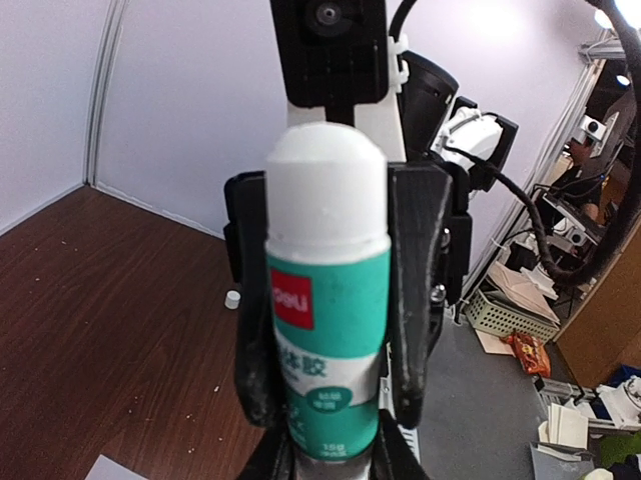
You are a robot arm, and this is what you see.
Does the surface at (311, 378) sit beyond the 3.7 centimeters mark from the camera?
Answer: Yes
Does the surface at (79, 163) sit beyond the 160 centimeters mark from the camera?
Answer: No
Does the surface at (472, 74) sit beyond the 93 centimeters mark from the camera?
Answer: No
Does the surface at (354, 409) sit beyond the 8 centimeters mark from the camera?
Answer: No
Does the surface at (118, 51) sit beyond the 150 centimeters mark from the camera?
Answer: No
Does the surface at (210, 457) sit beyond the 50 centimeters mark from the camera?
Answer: No
